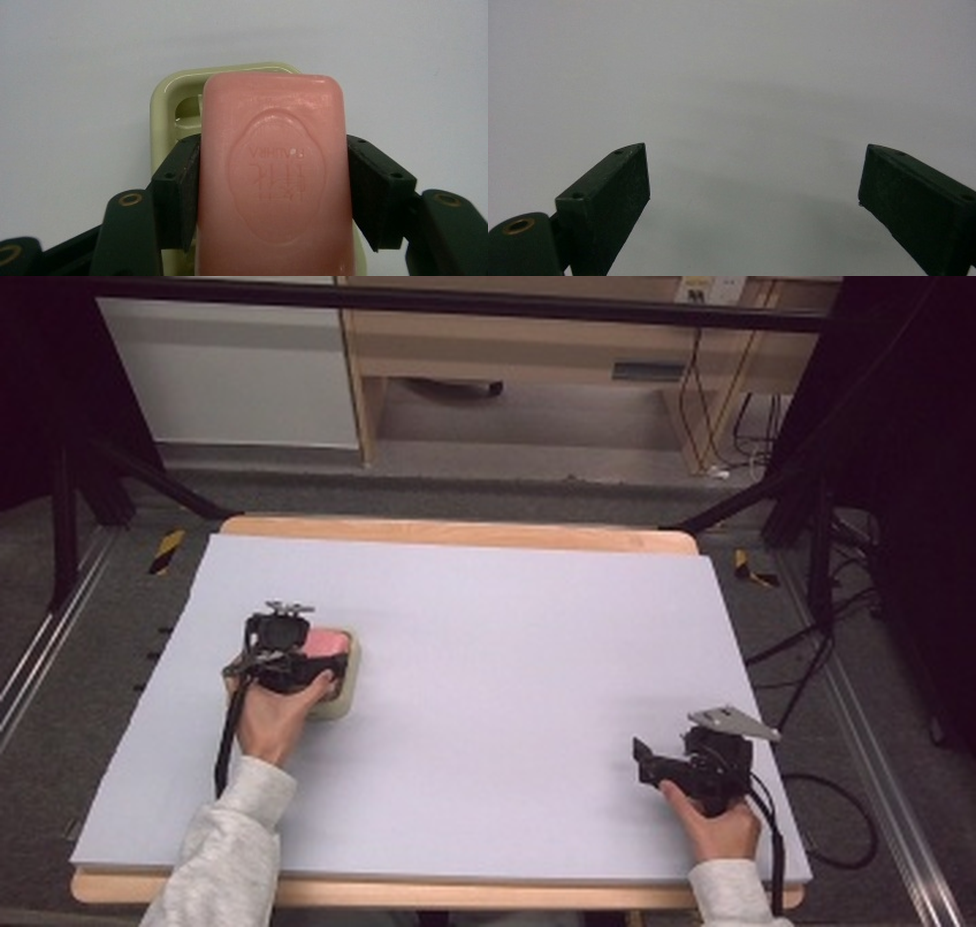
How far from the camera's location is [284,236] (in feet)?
0.25

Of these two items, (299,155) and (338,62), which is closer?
(299,155)

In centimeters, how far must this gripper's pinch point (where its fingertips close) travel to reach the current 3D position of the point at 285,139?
3.3

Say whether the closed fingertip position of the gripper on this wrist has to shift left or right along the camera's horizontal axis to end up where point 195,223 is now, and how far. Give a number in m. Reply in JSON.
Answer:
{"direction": "left", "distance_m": 0.025}

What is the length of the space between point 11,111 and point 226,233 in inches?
6.32

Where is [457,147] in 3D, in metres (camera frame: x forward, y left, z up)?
(0.160, -0.138, -0.006)

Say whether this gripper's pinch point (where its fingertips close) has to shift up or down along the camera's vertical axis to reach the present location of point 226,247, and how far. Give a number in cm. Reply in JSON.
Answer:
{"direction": "down", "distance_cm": 2.6}

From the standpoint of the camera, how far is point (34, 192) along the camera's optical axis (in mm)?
133

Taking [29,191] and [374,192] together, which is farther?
[29,191]

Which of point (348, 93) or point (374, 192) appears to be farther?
point (348, 93)

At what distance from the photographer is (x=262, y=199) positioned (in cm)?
7.8

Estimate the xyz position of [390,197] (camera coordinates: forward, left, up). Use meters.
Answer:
(0.068, -0.040, -0.016)

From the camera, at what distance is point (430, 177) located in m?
0.15

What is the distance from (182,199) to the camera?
0.07m

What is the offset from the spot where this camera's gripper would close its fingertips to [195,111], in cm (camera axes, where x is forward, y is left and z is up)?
(2.9, 3.7, 2.2)

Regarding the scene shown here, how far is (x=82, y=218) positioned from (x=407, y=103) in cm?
21.2

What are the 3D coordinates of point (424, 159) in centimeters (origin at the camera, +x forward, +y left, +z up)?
(15.5, -11.3, -1.3)

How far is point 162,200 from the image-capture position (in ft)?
0.22

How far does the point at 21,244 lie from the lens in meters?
0.06

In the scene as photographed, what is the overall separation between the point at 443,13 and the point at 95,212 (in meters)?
0.29

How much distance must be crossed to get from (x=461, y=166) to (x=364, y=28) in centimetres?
11.8

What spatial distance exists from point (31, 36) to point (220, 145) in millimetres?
182

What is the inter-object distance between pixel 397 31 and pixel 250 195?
195 millimetres

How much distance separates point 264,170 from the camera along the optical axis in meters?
0.08

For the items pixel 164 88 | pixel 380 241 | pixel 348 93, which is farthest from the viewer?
pixel 348 93

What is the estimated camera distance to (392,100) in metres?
0.17

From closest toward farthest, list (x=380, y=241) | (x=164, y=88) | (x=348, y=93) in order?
(x=380, y=241) → (x=164, y=88) → (x=348, y=93)
